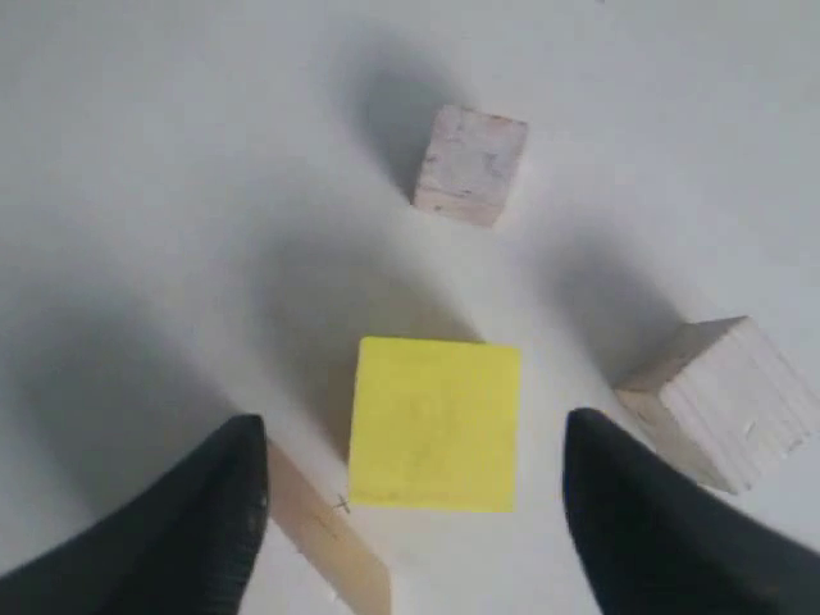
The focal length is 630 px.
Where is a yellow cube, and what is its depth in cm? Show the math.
Location: (437, 402)
Endpoints: (430, 508), (440, 341)
Apparent size = sqrt((440 - 430)^2 + (508 - 341)^2) = 167 px
Real size ≈ 5.9 cm
Distance from the camera = focal length * real size / apparent size = 630 * 5.9 / 167 = 22.3 cm
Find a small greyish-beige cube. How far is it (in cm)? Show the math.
Location: (474, 153)
Endpoints: (455, 219), (485, 114)
Apparent size = sqrt((485 - 455)^2 + (219 - 114)^2) = 109 px
Real size ≈ 4.9 cm
Distance from the camera = focal length * real size / apparent size = 630 * 4.9 / 109 = 28.3 cm
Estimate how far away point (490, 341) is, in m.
0.29
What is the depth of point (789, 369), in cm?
24.7
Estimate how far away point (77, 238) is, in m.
0.30
